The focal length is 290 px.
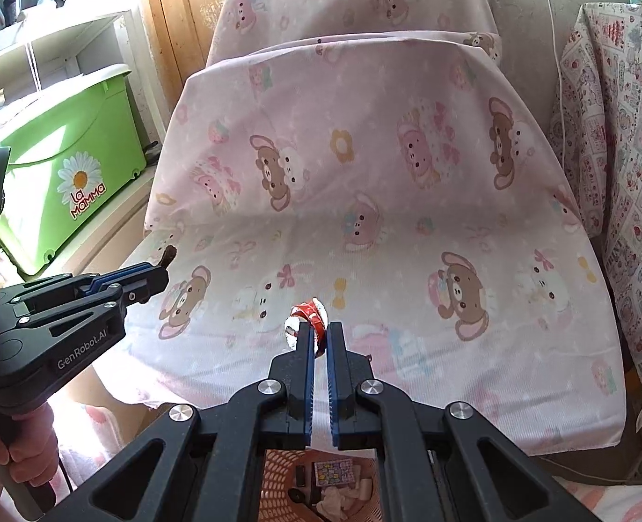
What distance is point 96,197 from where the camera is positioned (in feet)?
1.48

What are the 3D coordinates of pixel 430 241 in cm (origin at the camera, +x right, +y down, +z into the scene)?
(11.4, -2.0, 28.4)

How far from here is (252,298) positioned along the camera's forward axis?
26.5 centimetres

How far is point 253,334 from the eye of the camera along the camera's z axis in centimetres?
23.4

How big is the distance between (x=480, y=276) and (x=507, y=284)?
28 mm

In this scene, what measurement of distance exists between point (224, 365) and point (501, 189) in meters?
0.33

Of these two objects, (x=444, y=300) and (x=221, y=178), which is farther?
(x=221, y=178)

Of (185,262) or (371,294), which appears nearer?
(371,294)

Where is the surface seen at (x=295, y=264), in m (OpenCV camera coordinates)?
(-0.025, 0.003, 0.291)

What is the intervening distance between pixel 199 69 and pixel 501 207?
2.548ft

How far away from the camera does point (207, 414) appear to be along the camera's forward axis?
0.236 ft

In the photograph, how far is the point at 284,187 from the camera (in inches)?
13.14

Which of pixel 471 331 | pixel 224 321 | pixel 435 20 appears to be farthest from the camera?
pixel 435 20

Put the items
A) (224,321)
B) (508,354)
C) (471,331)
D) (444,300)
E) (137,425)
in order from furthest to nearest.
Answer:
(137,425), (224,321), (444,300), (471,331), (508,354)

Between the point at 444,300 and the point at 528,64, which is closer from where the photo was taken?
the point at 444,300

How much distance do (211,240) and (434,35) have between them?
0.38 m

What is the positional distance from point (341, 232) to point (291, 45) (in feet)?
0.85

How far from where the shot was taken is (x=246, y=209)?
36.8 cm

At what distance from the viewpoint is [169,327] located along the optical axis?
0.25 metres

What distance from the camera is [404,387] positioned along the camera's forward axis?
0.18m

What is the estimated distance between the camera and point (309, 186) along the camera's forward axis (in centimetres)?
32.4

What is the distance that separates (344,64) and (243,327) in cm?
26.0

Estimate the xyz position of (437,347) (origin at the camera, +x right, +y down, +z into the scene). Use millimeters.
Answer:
(88, 65, 197)
